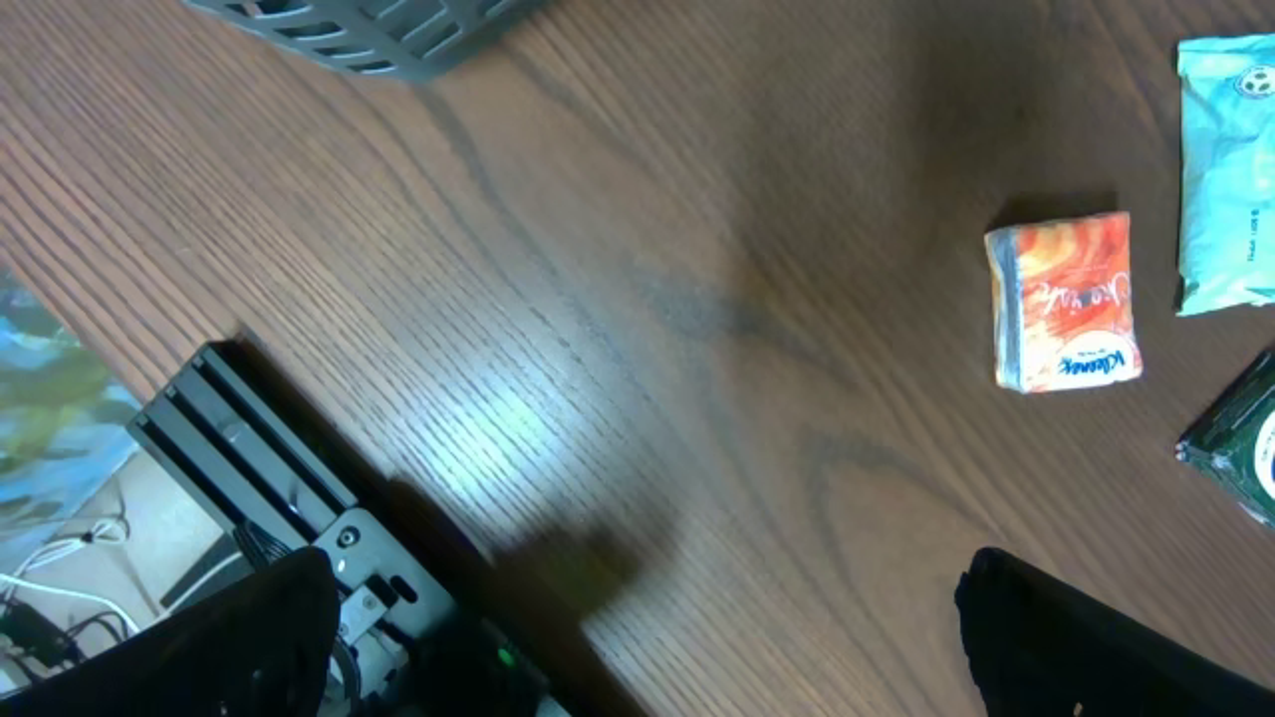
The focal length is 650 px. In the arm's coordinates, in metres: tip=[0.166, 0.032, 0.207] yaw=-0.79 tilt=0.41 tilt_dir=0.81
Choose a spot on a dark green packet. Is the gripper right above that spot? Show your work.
Dark green packet: at (1228, 439)
Where the gripper would land: (646, 406)
Error right in the image ≈ 0.260 m
Error up in the image ≈ -0.010 m
Image right, in the arm's axes = (cos(yaw), sin(yaw)) = (cos(-0.79), sin(-0.79)) = (0.704, -0.710)
Image up, in the arm's axes = (-sin(yaw), cos(yaw)) = (0.710, 0.704)
Move = error right * image right + error up * image up = 0.260 * (0.704, -0.710) + (-0.010) * (0.710, 0.704) = (0.176, -0.192) m
Goal = tip + move = (0.166, 0.032) + (0.176, -0.192) = (0.342, -0.160) m
Length of the move = sqrt(0.176^2 + (-0.192)^2) = 0.260 m
Lined up (within 0.02 m)? 0.260 >= 0.02, so no
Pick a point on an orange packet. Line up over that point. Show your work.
Orange packet: at (1060, 259)
Where the gripper would land: (646, 406)
Error right in the image ≈ 0.173 m
Error up in the image ≈ 0.068 m
Image right, in the arm's axes = (cos(yaw), sin(yaw)) = (cos(-0.79), sin(-0.79)) = (0.704, -0.710)
Image up, in the arm's axes = (-sin(yaw), cos(yaw)) = (0.710, 0.704)
Move = error right * image right + error up * image up = 0.173 * (0.704, -0.710) + 0.068 * (0.710, 0.704) = (0.170, -0.075) m
Goal = tip + move = (0.166, 0.032) + (0.170, -0.075) = (0.336, -0.043) m
Length of the move = sqrt(0.170^2 + (-0.075)^2) = 0.186 m
Already lined up (within 0.02 m)? 0.186 >= 0.02, so no
